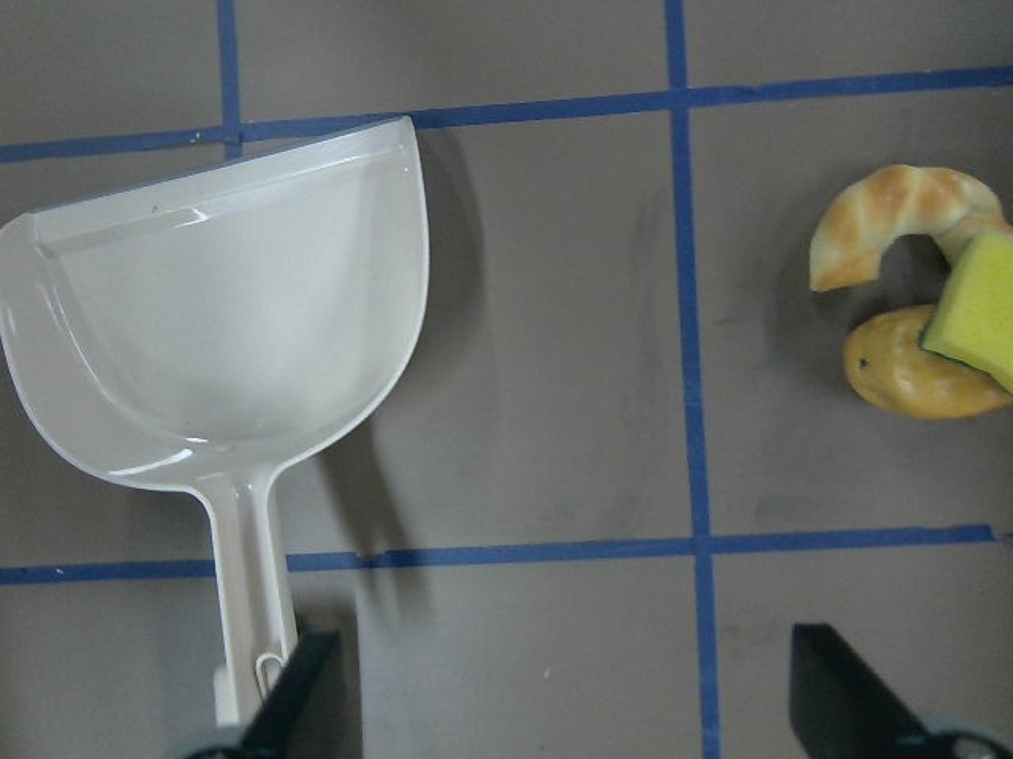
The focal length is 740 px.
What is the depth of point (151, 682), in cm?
41.7
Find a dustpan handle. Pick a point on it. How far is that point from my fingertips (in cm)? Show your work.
Where the fingertips would meet: at (564, 646), depth ≈ 16.0 cm
Dustpan handle: at (255, 600), depth ≈ 33.5 cm
Forward = object depth - fingertip depth = 33.5 - 16.0 = 17.5 cm
Right of the fingertips ≈ -12.7 cm
Down from the fingertips ≈ 4.2 cm
Straight-line distance = √(forward² + right² + down²) = √(17.5² + (-12.7)² + 4.2²) = 22.0 cm
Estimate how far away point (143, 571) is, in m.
0.414
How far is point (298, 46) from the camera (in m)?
0.394
